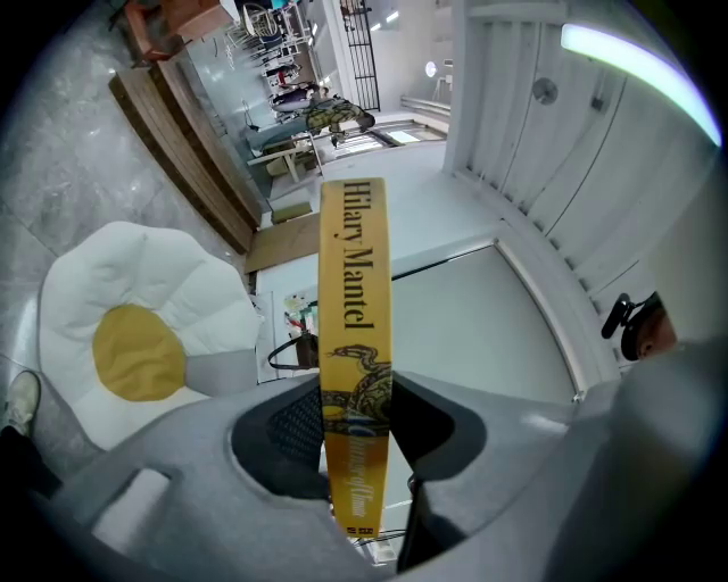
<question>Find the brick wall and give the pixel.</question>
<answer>I can't answer that: there isn't a brick wall in the photo.</answer>
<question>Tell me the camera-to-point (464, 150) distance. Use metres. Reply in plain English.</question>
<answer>It's roughly 1.62 m from the lens.</answer>
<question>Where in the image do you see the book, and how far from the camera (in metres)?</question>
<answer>(355, 341), 0.09 m</answer>
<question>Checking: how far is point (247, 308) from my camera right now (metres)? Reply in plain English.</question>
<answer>It's roughly 0.75 m from the lens.</answer>
